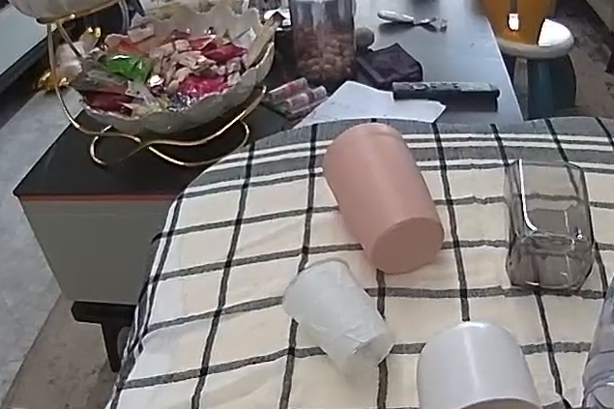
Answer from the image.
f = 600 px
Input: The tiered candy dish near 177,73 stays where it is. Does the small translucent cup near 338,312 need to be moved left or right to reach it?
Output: left
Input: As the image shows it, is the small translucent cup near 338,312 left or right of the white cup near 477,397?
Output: left
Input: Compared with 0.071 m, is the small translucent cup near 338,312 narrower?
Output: Yes.
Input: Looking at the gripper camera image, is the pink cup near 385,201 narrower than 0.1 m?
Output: Yes.
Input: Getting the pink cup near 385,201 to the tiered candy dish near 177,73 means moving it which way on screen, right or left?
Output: left
